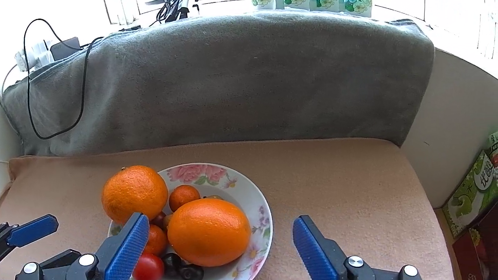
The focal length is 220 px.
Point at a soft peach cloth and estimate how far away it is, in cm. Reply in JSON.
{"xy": [359, 188], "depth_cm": 23.2}
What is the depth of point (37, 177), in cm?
35.7
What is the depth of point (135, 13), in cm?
83.1
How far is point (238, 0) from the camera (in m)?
0.78
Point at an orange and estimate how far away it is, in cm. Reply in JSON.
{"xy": [209, 232], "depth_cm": 16.9}
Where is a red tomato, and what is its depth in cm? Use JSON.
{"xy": [148, 271], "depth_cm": 16.8}
